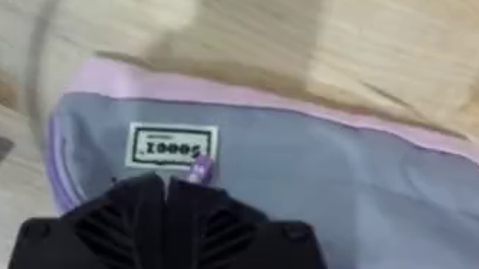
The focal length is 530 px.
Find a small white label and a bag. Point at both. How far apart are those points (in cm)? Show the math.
Small white label: pixel (166, 146), depth ≈ 23.1 cm
Bag: pixel (440, 253), depth ≈ 21.1 cm
Gap across the image ≈ 11.8 cm
Depth gap = 23.1 - 21.1 = 2.0 cm
Straight-line distance = √(gap across the image² + depth gap²) = √(11.8² + 2.0²) = 12.0 cm
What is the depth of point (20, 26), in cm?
27.0
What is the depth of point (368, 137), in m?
0.232
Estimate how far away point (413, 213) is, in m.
0.208
